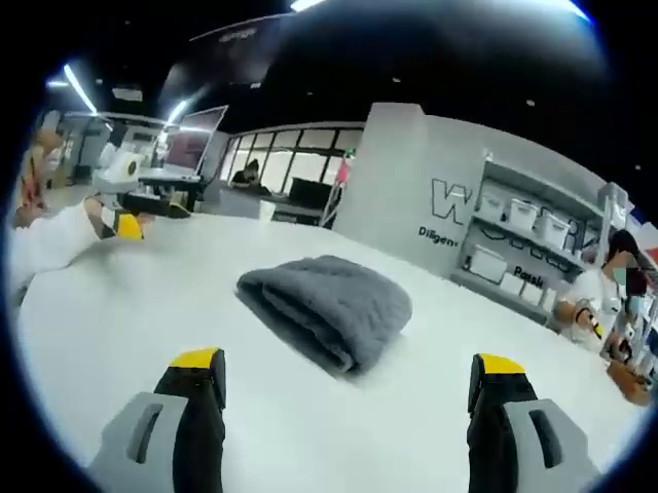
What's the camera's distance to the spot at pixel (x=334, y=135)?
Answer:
401.0 centimeters
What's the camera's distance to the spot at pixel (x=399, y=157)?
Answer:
263.7 centimeters
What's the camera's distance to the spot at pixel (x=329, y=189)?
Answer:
390.3 centimeters
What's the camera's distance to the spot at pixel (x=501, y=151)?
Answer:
192.9 centimeters
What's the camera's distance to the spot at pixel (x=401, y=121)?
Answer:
253.7 centimeters
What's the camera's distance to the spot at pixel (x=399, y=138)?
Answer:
259.5 centimeters
